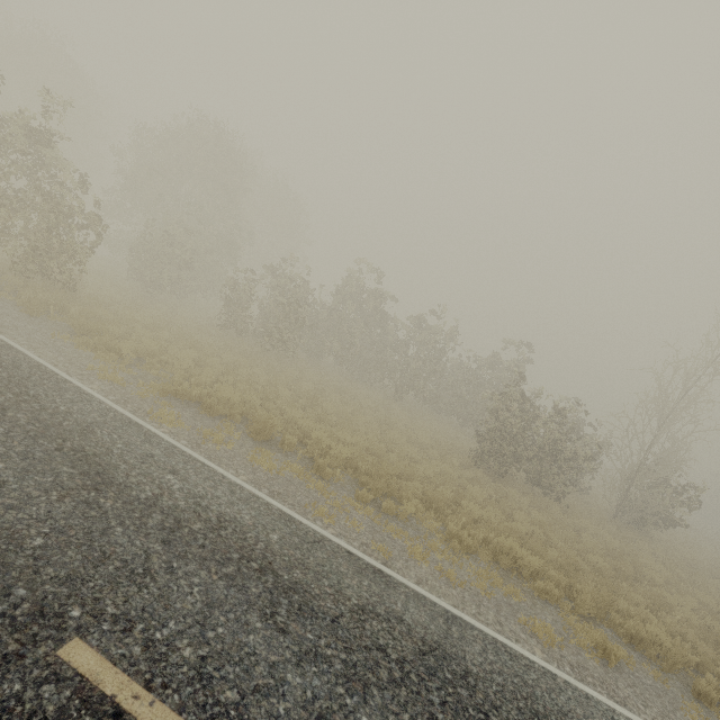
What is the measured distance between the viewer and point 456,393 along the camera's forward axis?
23875 mm

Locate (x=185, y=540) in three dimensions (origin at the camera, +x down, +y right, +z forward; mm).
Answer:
(2290, -2219, 4566)

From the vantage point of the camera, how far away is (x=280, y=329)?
18.8 metres

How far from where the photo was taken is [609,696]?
18.7 feet

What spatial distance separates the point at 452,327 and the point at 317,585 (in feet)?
64.8

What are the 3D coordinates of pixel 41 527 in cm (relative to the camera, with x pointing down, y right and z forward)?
(178, -340, 384)

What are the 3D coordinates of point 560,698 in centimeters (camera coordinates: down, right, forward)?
(469, 278, 499)

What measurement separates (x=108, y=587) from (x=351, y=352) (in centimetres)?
2073

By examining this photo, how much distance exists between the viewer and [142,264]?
68.4 ft

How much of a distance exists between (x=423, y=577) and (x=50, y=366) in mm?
8613

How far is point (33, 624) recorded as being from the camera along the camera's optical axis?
296 cm

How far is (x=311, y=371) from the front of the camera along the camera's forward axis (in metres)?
19.5

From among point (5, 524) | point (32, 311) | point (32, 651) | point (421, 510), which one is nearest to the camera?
point (32, 651)

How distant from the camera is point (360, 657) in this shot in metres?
4.09

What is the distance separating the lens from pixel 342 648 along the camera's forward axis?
4.10 m

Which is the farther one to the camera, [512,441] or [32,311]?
[512,441]

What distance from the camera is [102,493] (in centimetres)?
470

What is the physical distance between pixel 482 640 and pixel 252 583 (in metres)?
3.62

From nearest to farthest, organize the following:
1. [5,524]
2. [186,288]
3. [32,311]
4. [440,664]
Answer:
1. [5,524]
2. [440,664]
3. [32,311]
4. [186,288]

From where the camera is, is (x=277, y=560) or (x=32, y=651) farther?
(x=277, y=560)

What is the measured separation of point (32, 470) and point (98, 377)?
4.22m

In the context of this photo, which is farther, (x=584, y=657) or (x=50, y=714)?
(x=584, y=657)

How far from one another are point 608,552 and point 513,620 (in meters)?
8.63
